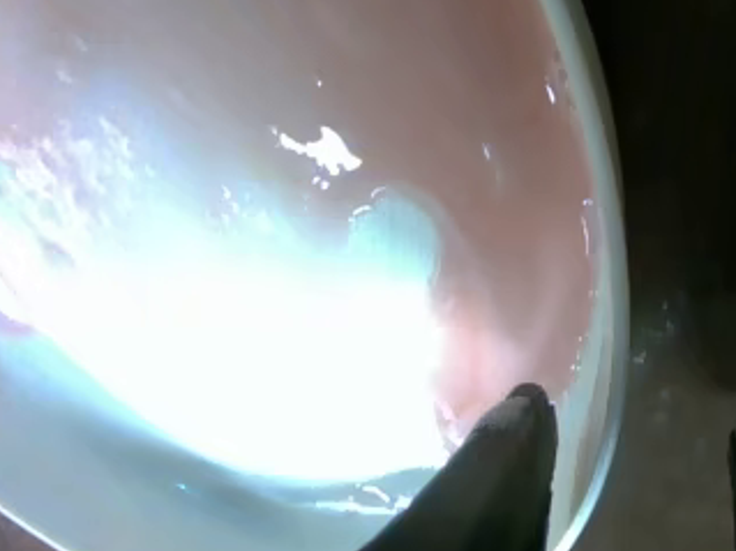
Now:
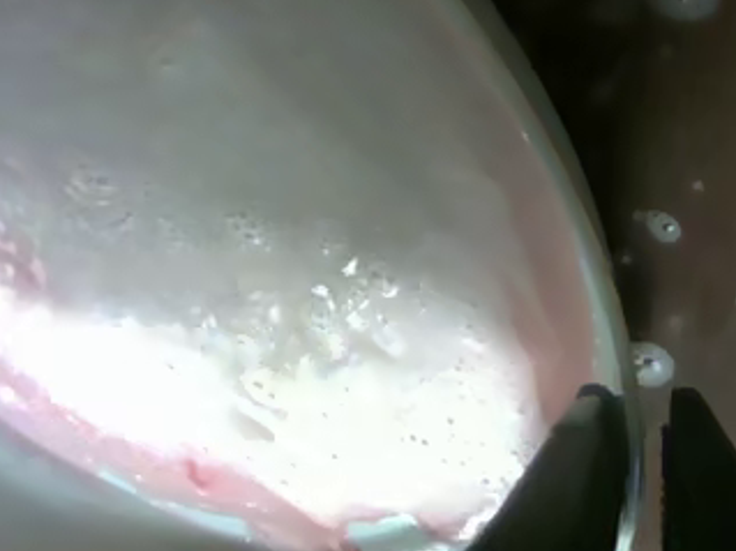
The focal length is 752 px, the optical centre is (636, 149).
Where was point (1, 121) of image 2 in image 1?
out of view
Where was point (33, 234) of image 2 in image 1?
out of view
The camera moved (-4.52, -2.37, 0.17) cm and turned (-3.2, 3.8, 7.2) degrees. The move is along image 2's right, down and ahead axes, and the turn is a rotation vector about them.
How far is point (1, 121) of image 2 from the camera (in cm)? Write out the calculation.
Match in image 1: out of view, so can't triangulate
Depth by eye: about 10.5 cm
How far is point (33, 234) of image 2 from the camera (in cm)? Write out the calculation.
Match in image 1: out of view, so can't triangulate
Depth by eye: about 11.4 cm
